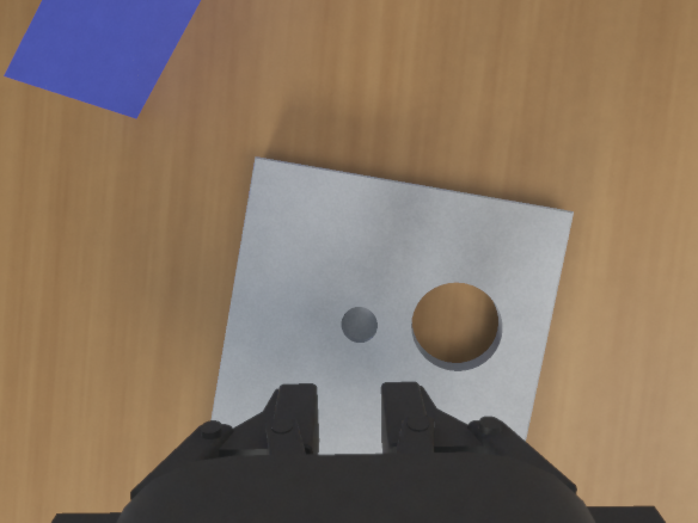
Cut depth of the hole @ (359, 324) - 0.4 cm
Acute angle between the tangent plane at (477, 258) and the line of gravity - 90 deg
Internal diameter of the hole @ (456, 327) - 2.5 cm
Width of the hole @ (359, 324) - 1.0 cm
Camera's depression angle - 81 deg
